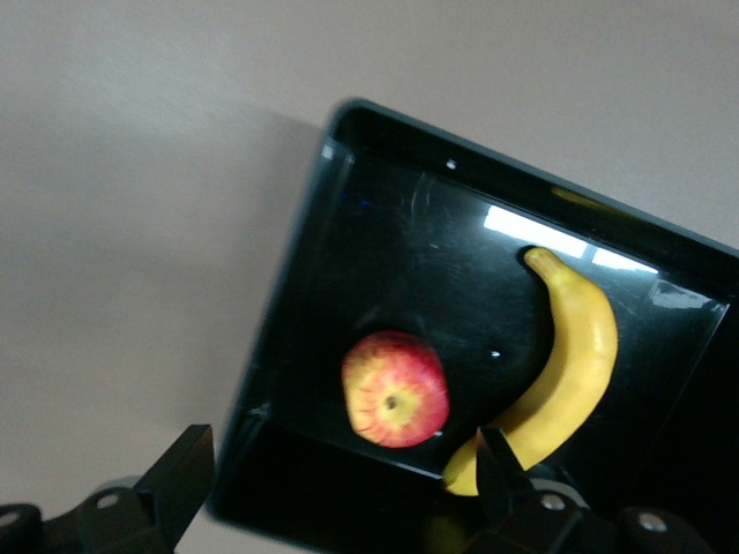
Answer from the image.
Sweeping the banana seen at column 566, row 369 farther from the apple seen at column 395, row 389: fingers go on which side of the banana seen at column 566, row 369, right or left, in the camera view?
Left.
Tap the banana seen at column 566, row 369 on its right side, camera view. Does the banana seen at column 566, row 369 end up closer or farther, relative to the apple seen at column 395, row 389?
Closer.
